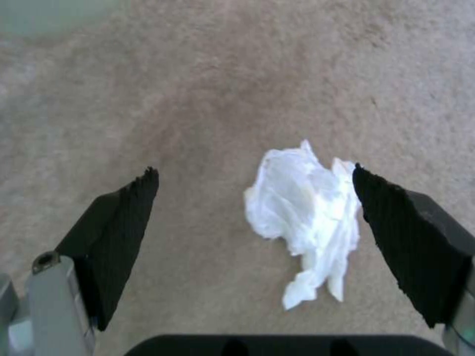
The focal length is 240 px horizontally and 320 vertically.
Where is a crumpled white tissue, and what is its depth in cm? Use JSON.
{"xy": [304, 209], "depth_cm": 19.9}
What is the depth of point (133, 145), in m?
0.236
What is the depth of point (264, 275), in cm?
19.9
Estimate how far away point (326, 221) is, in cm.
19.4
